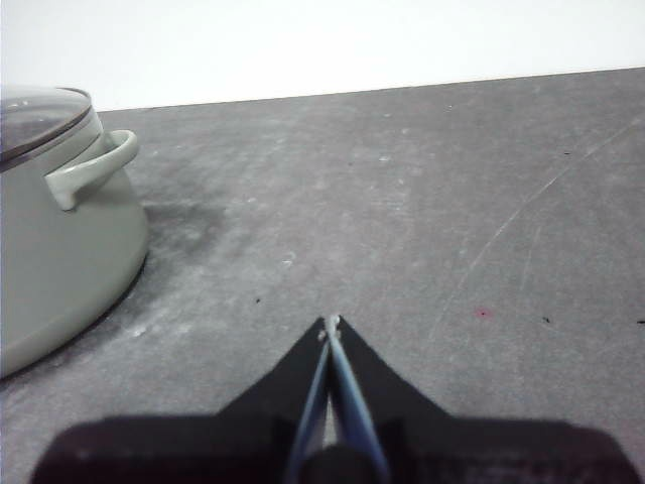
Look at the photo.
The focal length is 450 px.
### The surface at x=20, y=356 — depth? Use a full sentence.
Along the camera's viewing axis, the surface at x=20, y=356 is 28.4 centimetres out.

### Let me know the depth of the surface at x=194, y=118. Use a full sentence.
The surface at x=194, y=118 lies at roughly 75.7 centimetres from the camera.

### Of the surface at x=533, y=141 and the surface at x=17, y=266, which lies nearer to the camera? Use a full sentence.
Of the surface at x=533, y=141 and the surface at x=17, y=266, the lower depth value goes to the surface at x=17, y=266.

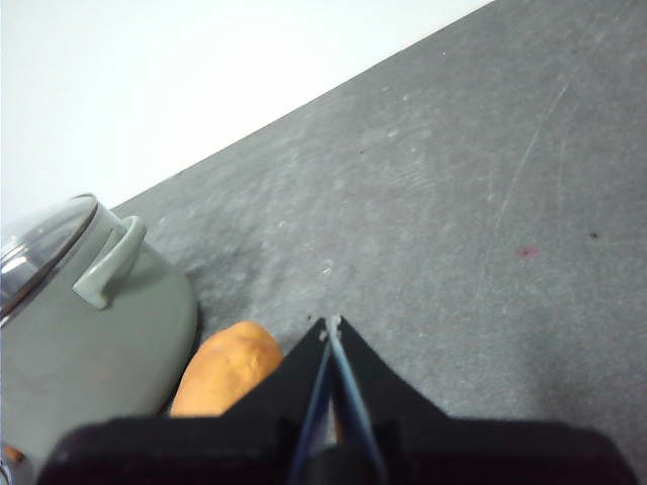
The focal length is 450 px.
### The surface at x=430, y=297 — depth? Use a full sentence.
Along the camera's viewing axis, the surface at x=430, y=297 is 29.5 centimetres out.

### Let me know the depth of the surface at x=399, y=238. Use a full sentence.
The surface at x=399, y=238 lies at roughly 35.7 centimetres from the camera.

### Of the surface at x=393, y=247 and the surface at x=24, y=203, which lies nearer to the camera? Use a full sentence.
Of the surface at x=393, y=247 and the surface at x=24, y=203, the lower depth value goes to the surface at x=393, y=247.

